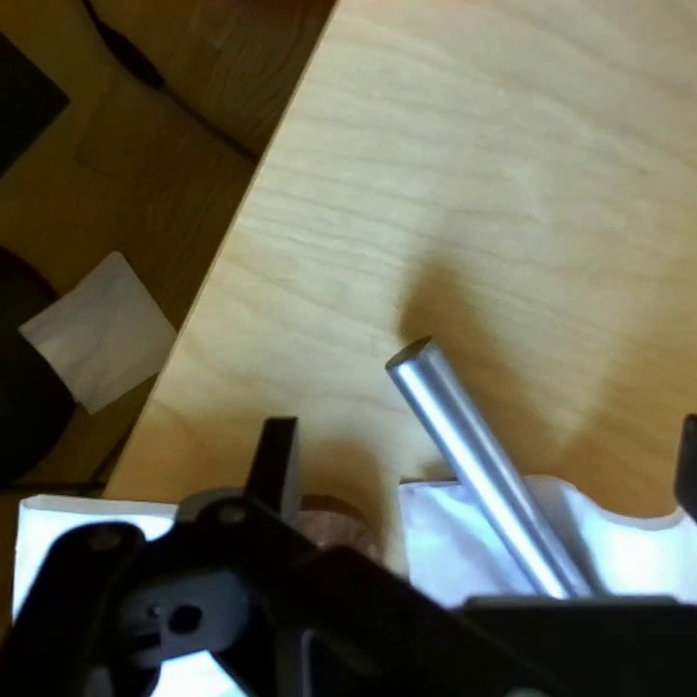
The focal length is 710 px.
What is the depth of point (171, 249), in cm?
98.8
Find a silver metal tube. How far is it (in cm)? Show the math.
Pixel: (417, 369)
Opposite edges: (470, 488), (511, 462)
Apparent size = √((511 - 470)² + (488 - 462)²) = 49 px
True size ≈ 1.8 cm
Distance = focal length · true size / apparent size = 710 · 1.8 / 49 = 26.1 cm
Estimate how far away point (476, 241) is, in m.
0.275
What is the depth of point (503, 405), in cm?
28.1
